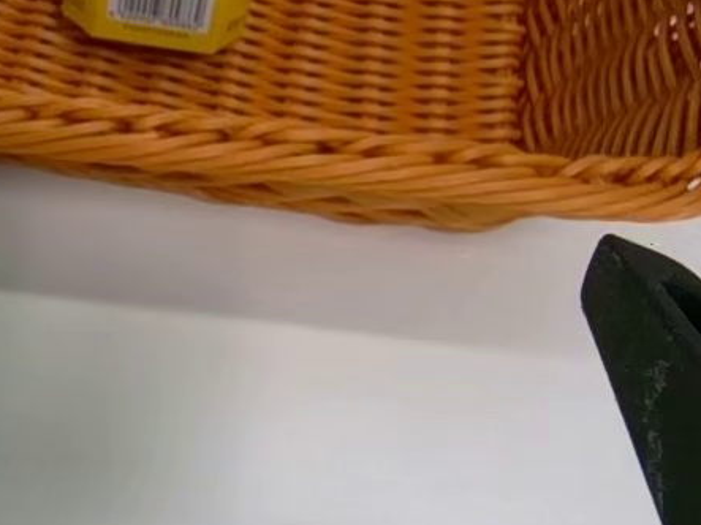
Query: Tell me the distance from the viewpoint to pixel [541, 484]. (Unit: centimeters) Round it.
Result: It's roughly 34 centimeters from the lens.
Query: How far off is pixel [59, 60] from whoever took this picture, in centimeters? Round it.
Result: Its depth is about 35 centimeters.
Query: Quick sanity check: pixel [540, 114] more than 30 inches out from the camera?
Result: nope
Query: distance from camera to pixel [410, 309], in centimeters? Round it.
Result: 35 centimeters, roughly.
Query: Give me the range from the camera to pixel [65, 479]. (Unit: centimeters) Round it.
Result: 30 centimeters.
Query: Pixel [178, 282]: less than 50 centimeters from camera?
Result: yep
